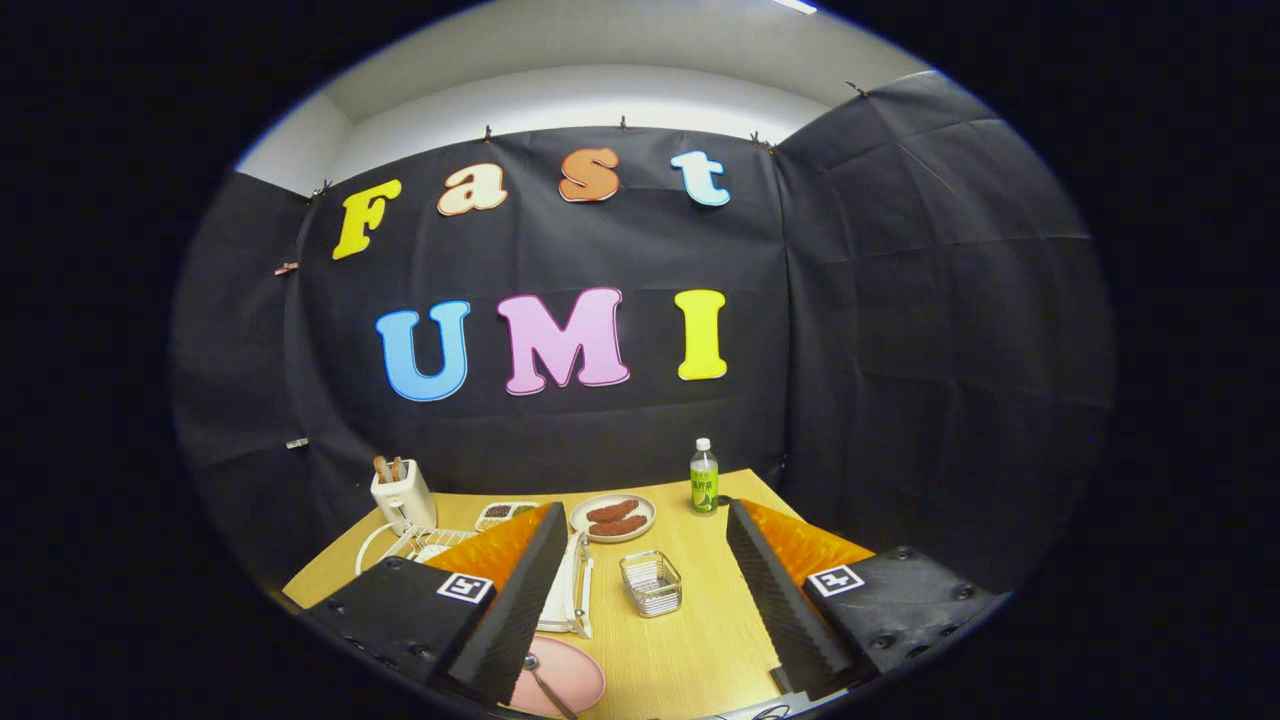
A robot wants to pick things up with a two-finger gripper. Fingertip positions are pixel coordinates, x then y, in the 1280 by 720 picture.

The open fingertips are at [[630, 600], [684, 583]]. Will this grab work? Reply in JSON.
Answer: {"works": true}

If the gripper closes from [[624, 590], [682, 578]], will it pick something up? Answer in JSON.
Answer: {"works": true}

